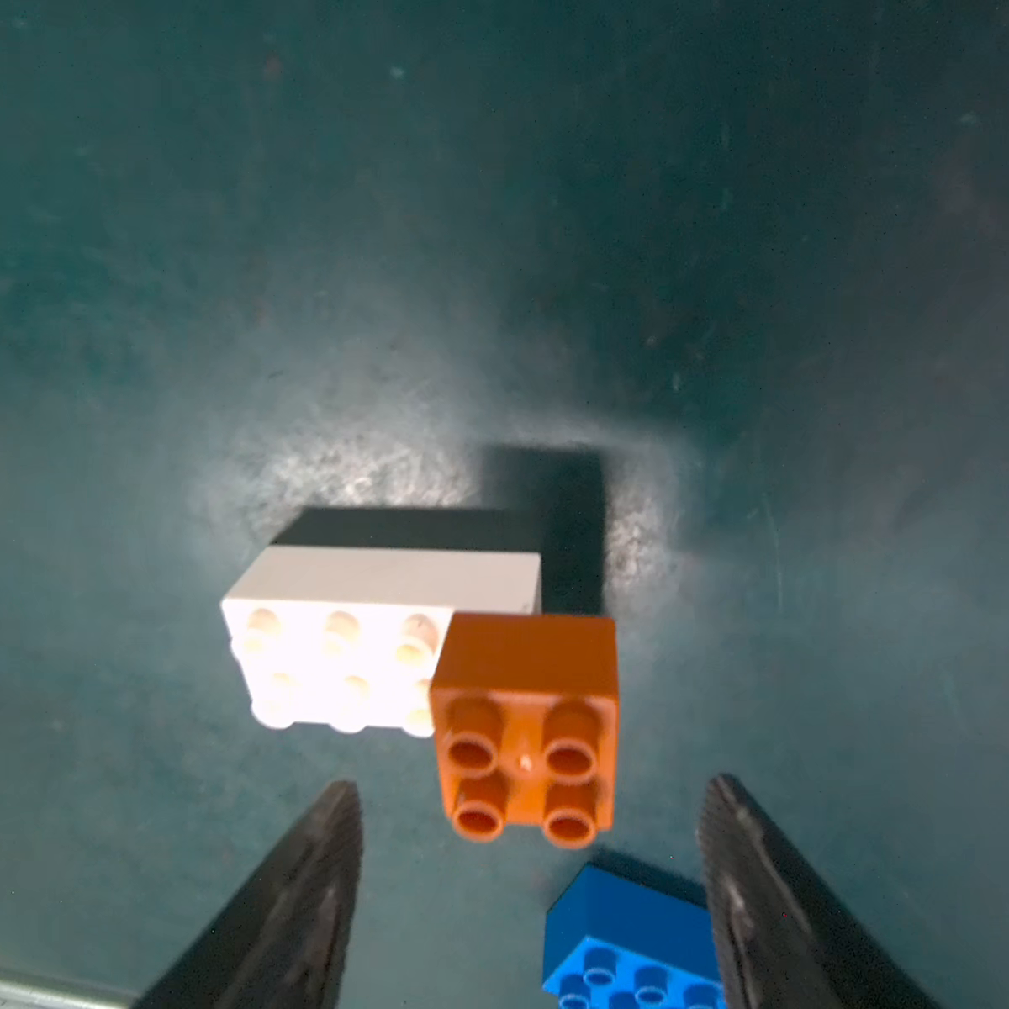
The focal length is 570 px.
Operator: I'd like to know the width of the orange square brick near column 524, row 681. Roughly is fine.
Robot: The physical width of the orange square brick near column 524, row 681 comes out to 3 cm.
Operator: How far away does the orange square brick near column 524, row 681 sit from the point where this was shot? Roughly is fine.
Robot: The orange square brick near column 524, row 681 lies at roughly 9 cm from the camera.
